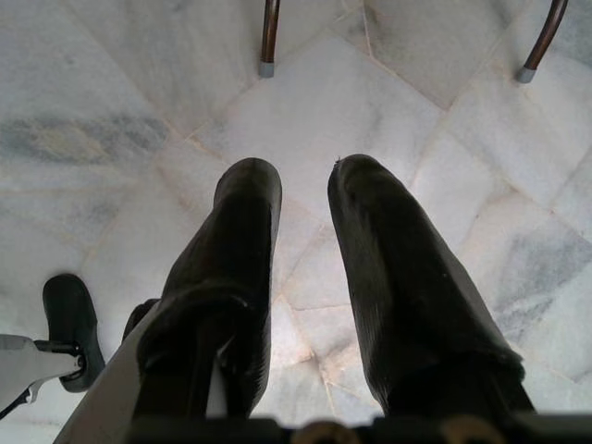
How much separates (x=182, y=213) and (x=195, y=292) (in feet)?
1.832

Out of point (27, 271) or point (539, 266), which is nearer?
point (27, 271)

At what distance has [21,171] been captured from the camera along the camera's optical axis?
1.941ft

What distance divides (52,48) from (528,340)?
97.7cm

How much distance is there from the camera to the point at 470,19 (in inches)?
25.33

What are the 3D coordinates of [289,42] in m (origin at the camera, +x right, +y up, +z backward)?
(-0.001, 0.291, -0.615)

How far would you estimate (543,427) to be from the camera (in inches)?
2.39

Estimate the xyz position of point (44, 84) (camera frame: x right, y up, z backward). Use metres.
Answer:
(-0.389, 0.210, -0.590)

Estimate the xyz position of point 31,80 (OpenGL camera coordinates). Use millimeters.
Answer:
(-408, 215, -588)

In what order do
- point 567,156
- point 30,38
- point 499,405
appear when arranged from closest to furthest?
1. point 499,405
2. point 30,38
3. point 567,156

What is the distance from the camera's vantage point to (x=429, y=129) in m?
0.646

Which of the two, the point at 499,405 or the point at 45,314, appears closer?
the point at 499,405

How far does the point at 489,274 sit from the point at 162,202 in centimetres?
59.7

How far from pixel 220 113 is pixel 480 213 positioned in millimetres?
491

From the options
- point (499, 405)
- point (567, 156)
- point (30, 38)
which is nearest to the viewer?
point (499, 405)

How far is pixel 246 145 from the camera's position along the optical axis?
2.021 ft

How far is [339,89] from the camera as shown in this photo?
2.054 feet

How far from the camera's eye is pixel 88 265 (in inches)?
23.92

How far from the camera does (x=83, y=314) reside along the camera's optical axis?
1.948ft

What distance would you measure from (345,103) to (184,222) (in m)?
0.336

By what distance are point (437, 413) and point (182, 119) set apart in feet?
1.973

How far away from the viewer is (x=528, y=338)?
69.9cm
